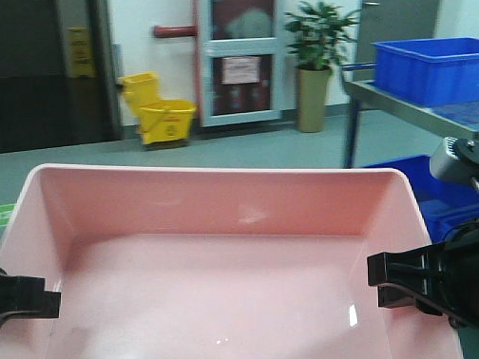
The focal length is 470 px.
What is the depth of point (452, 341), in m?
0.329
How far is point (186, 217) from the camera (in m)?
0.455
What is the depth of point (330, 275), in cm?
45.8
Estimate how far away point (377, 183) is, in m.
0.426
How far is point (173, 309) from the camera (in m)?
0.428
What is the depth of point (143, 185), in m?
0.410
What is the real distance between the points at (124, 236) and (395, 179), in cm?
26.7
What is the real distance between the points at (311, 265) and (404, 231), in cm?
10.1
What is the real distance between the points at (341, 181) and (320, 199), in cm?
3.0
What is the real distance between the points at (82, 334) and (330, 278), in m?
0.233
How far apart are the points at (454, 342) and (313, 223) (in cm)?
18.2
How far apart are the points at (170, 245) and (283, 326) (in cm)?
13.8
